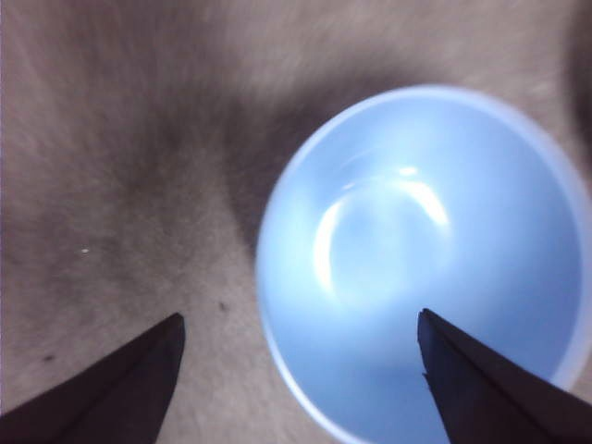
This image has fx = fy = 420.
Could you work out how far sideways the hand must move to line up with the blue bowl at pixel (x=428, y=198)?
Estimate: 2.3 inches to the right.
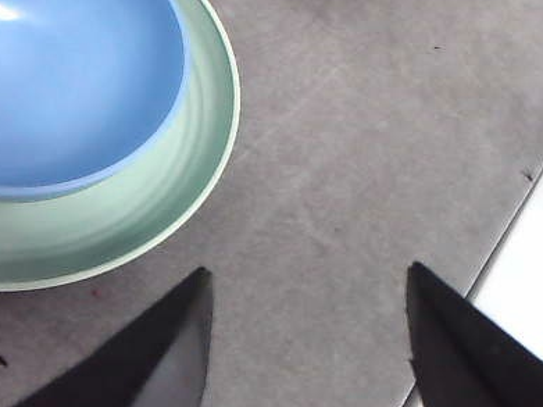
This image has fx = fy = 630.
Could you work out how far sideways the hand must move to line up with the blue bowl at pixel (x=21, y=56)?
Estimate: 5.3 inches to the left.
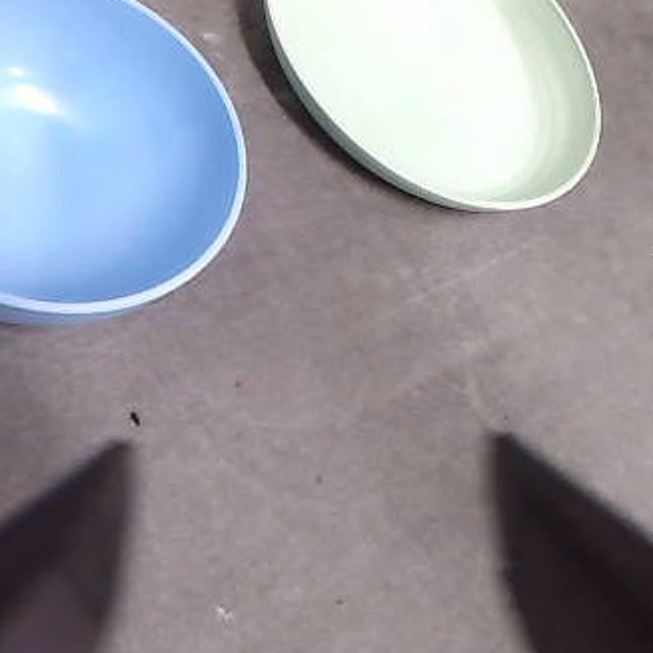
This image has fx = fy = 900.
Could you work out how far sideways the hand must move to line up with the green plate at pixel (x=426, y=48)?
Estimate: 2.3 inches to the right.
